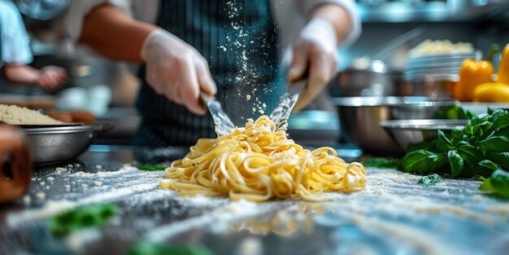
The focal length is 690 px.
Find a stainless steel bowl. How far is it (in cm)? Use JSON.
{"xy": [380, 111], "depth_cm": 123.6}
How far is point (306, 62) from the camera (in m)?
1.316
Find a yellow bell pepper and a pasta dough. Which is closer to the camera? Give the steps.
Yellow bell pepper: pixel (472, 77), depth ≈ 133.3 cm
Pasta dough: pixel (262, 168), depth ≈ 88.6 cm
Depths: 88.6 < 133.3
Closer to the camera: pasta dough
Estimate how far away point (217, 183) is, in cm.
88.9
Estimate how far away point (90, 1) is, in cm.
148.2
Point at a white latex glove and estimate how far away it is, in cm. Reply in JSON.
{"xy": [314, 58], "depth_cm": 131.7}
